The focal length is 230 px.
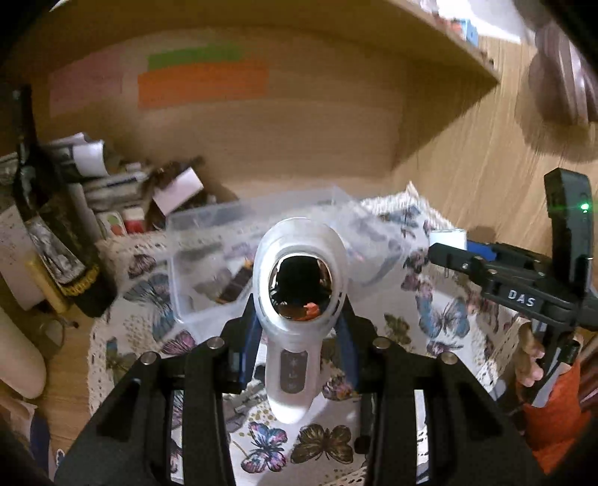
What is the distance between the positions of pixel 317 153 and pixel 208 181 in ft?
0.69

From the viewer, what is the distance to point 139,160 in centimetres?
28.8

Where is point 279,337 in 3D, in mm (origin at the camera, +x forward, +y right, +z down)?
(101, -9, 45)

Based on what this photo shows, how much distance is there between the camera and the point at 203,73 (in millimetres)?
251

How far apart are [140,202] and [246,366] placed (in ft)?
0.87

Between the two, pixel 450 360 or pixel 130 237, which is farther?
pixel 130 237

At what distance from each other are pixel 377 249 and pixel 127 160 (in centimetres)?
39.9

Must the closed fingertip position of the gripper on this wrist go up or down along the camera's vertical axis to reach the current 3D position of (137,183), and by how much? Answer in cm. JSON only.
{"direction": "up", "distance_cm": 10.5}

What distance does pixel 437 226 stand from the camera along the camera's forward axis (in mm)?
410

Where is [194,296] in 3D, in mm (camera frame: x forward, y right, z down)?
(252, -126, 66)

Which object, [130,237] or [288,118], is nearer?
[130,237]

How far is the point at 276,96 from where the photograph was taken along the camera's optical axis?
1.056 feet

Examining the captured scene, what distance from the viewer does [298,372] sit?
0.11m

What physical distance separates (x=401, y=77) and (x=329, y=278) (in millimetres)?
496

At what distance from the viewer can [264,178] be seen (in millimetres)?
410

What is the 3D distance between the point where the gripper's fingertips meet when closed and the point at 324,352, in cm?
12.1

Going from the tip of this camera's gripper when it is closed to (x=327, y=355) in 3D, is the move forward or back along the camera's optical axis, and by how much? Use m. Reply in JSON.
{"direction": "forward", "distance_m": 0.085}

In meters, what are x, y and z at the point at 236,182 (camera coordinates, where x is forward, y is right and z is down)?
(0.391, -0.112, -0.105)

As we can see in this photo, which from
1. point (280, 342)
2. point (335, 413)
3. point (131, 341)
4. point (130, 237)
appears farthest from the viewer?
point (130, 237)

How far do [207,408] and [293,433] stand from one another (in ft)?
0.52

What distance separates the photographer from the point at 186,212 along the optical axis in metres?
0.26

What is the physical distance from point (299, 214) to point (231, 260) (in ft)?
0.47

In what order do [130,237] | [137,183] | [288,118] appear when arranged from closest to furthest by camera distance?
[137,183], [130,237], [288,118]

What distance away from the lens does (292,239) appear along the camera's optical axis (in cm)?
10.0

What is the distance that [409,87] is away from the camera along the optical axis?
382 millimetres

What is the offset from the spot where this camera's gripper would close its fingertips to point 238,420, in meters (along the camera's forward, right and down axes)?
(0.021, -0.053, 0.123)

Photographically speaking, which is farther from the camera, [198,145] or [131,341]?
[198,145]
